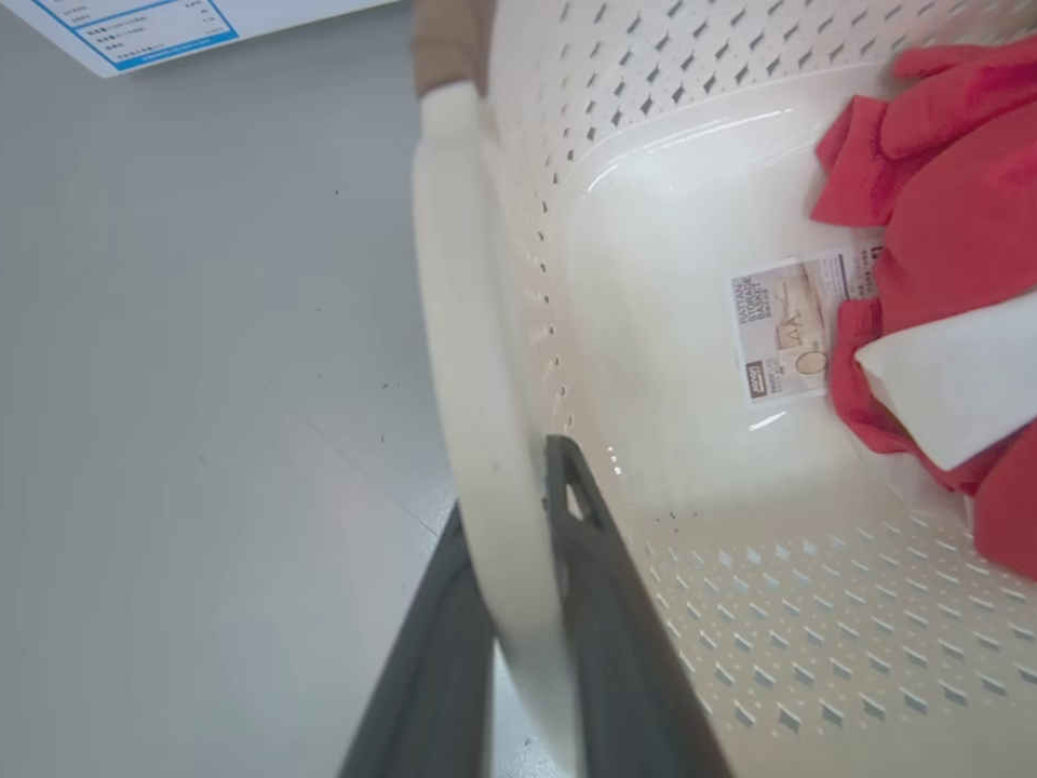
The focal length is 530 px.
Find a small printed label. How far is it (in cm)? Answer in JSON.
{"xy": [794, 329], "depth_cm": 21.6}
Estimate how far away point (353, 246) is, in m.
0.24
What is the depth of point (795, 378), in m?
0.22
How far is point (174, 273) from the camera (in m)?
0.23
